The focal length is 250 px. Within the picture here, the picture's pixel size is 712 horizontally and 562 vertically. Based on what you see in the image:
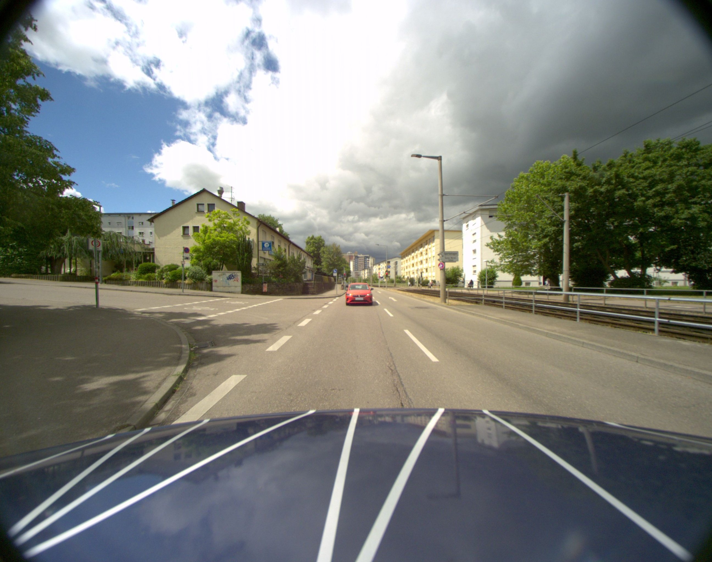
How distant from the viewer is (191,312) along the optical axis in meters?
11.2

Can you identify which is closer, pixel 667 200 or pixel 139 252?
pixel 667 200

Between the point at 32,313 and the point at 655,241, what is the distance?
31.6 m

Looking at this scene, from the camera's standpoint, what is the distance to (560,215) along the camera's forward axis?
62.2ft

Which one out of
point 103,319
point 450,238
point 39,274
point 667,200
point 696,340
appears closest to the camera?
point 696,340

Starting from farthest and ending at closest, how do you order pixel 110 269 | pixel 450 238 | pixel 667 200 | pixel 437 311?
pixel 450 238
pixel 110 269
pixel 667 200
pixel 437 311

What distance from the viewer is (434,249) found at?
216ft

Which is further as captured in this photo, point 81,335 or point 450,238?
point 450,238

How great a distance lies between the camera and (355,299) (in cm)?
1522

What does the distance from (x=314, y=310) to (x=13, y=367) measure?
34.6 ft

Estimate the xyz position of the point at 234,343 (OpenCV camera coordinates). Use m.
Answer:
(-3.40, 1.65, 6.94)

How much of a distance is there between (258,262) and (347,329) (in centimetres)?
1969

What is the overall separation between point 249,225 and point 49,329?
60.9ft

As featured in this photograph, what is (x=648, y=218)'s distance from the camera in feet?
53.6

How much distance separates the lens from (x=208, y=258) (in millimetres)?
20612

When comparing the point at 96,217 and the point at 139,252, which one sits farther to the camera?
the point at 139,252

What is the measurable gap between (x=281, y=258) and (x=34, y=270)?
18.6 m

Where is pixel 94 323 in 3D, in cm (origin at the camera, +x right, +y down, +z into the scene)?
(-811, 124, 771)

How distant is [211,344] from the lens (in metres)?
6.75

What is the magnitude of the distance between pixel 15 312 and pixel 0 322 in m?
1.55

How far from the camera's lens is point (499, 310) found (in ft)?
42.2

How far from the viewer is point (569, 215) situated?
16.3 m

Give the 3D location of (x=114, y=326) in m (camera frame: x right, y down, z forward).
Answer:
(-7.39, 1.30, 7.61)
